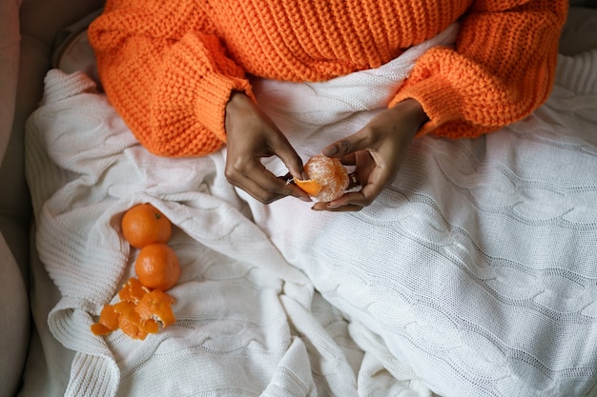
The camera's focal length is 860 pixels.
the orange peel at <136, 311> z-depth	1097 mm.
